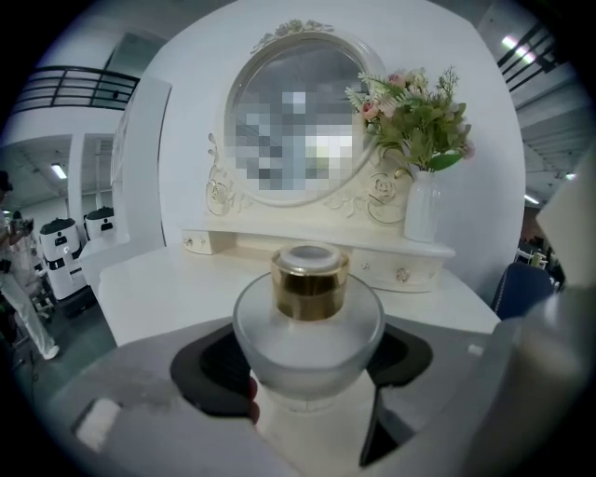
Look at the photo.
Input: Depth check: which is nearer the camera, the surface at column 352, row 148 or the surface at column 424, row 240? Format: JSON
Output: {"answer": "surface at column 424, row 240"}
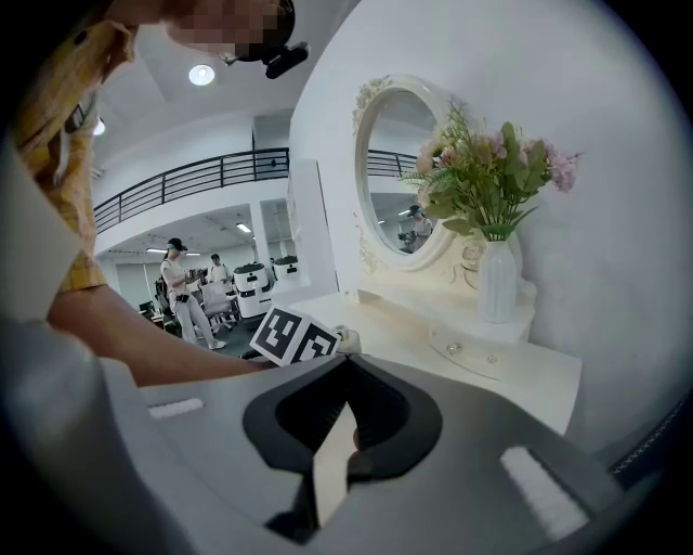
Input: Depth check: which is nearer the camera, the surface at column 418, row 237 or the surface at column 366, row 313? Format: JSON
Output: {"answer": "surface at column 418, row 237"}
